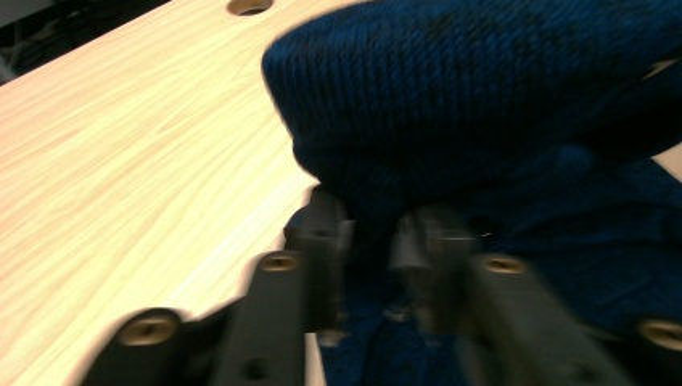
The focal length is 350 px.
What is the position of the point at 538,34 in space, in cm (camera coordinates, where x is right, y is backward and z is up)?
(4.2, -7.4, 3.4)

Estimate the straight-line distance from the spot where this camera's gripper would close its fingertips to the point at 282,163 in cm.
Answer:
13.5

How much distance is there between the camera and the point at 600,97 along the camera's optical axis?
0.257ft

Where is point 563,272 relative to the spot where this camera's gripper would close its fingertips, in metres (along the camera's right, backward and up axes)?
(0.096, -0.052, -0.030)

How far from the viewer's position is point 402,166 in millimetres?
90

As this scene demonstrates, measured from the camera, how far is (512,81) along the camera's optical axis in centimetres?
7.1

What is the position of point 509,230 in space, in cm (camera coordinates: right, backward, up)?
(8.2, -17.1, -1.8)

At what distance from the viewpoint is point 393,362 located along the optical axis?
0.461 feet

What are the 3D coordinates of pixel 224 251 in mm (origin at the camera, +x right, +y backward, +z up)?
(-67, -199, -33)

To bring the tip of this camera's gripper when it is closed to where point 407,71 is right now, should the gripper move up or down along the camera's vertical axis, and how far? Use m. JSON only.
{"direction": "up", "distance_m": 0.033}

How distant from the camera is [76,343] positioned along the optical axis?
174mm

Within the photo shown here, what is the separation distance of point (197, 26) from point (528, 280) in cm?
38.7

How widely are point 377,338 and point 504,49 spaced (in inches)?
4.84

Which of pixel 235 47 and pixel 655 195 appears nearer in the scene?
pixel 655 195

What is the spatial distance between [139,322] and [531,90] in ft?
0.29

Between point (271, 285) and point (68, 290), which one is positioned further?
point (68, 290)

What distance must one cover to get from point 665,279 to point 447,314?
142mm

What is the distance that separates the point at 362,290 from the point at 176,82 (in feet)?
0.81

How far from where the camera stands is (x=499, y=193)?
0.408 ft

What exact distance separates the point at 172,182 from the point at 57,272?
0.08 m

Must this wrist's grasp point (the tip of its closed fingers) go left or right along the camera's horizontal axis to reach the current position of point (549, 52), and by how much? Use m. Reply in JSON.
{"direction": "right", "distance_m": 0.034}

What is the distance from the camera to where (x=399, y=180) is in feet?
0.30

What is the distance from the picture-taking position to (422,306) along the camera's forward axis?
85mm

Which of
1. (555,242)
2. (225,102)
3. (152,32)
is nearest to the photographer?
(555,242)

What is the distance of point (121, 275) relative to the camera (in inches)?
7.64

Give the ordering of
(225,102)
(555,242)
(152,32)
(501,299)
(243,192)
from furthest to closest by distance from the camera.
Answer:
(152,32)
(225,102)
(243,192)
(555,242)
(501,299)

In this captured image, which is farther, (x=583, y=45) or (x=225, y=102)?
(x=225, y=102)
